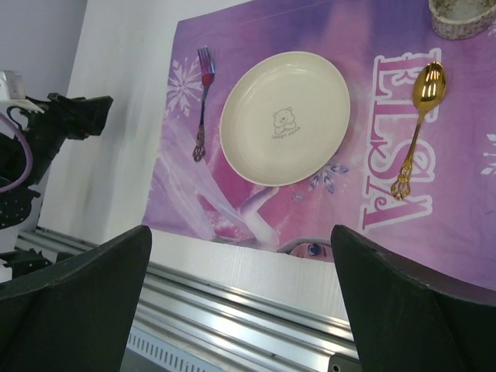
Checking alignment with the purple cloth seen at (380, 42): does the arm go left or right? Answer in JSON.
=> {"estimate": "right"}
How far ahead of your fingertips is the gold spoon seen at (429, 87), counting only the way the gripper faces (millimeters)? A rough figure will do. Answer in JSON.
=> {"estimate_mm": 234}
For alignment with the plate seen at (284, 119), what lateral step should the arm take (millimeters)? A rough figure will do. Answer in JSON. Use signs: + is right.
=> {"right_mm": 59}
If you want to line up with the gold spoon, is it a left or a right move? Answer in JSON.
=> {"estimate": "right"}
